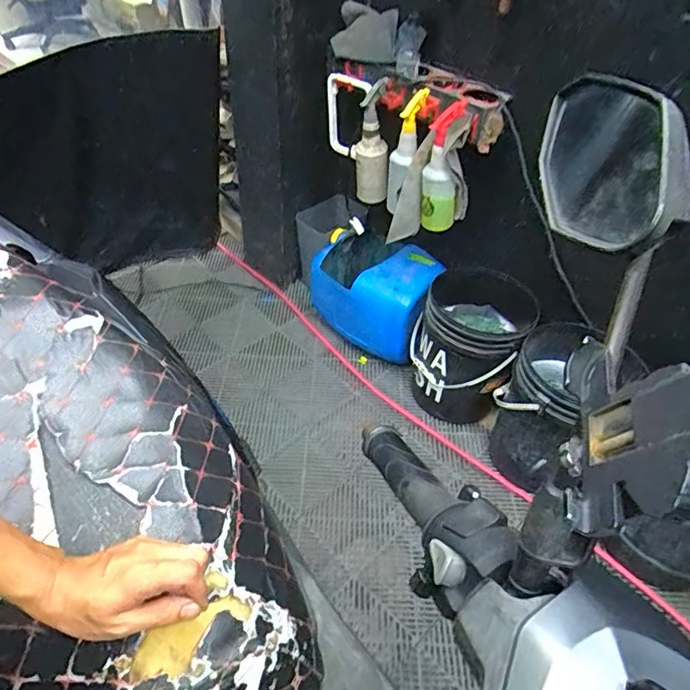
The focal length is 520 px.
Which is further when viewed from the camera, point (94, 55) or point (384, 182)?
point (94, 55)

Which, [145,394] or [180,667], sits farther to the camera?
[145,394]

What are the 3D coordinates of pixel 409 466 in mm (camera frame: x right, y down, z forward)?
(48, 90, 382)

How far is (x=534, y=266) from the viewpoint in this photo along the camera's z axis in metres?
1.411

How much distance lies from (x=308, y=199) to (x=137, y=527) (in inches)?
55.32

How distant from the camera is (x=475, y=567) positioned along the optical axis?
0.943 feet

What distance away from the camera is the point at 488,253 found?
4.889 ft

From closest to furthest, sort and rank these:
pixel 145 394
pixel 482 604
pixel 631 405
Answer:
pixel 631 405
pixel 482 604
pixel 145 394

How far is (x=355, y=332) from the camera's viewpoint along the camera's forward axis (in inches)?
67.28

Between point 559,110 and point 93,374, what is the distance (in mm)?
531

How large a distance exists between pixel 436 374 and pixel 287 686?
3.427 feet

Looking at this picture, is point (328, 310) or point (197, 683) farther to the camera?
point (328, 310)

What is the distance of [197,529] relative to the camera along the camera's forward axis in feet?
1.644

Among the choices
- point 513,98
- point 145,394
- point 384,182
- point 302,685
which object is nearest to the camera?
point 302,685

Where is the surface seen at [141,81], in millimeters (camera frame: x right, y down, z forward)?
(-674, -875, 1723)

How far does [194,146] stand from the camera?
1.902m

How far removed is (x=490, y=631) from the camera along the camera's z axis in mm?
252

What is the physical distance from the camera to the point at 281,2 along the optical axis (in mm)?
1414

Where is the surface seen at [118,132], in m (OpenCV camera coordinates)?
(-0.761, -0.714, 1.746)

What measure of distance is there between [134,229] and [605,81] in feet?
5.872

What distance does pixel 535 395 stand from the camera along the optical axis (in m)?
1.200

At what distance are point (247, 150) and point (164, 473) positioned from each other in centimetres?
142.5

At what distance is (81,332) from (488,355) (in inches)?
38.88
